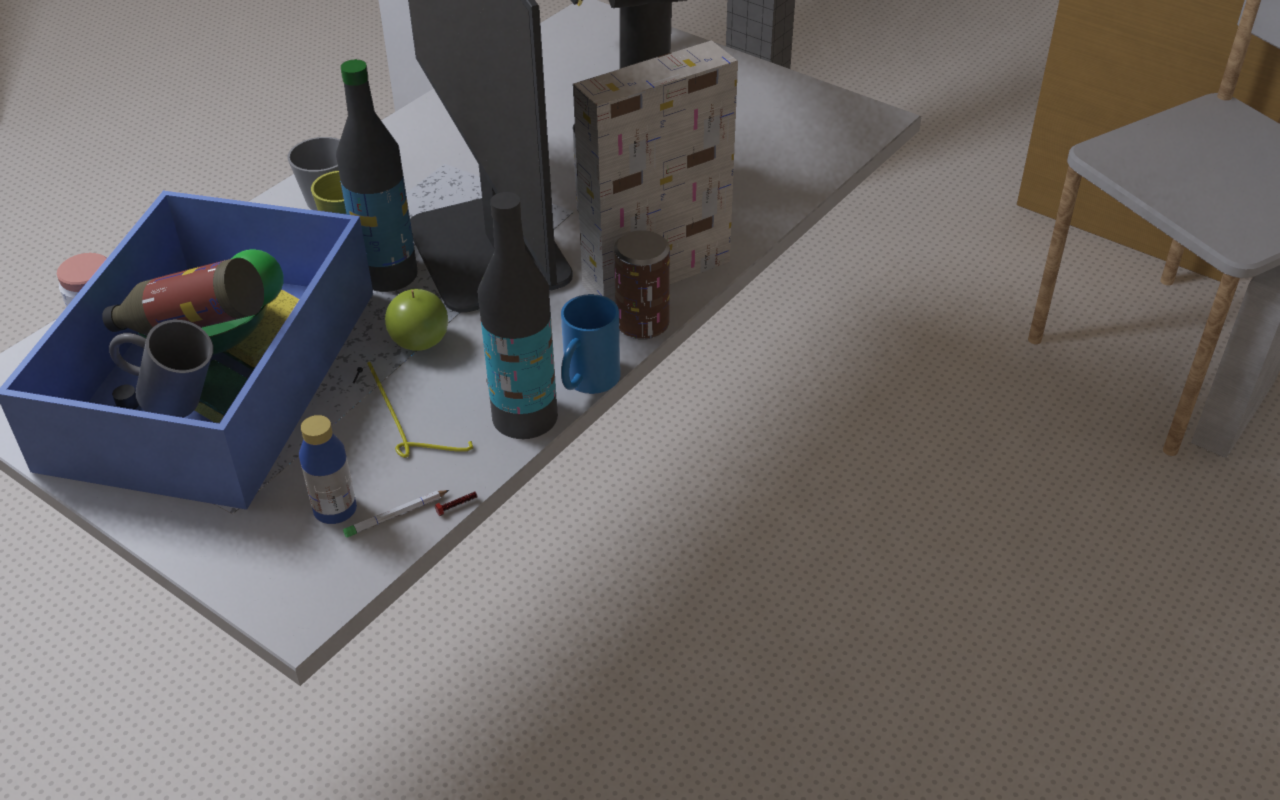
In this photo, of pixel (777, 337) and the bottle located at (517, 330), the one closer to the camera is the bottle located at (517, 330).
The Euclidean distance from the box located at (657, 160) to the bottle located at (517, 330) measures 0.31 m.
Looking through the camera, the box located at (657, 160) is about 1.66 m away.
From the look of it, pixel (157, 320) is 1.56 m from the camera.
The depth at pixel (86, 737) is 2.25 m.
Looking through the camera, pixel (631, 139) is about 1.62 m away.
Pixel (343, 208) appears at a camera distance of 1.78 m.
The distance separating pixel (86, 737) and pixel (20, 356) is roughly 0.81 m.
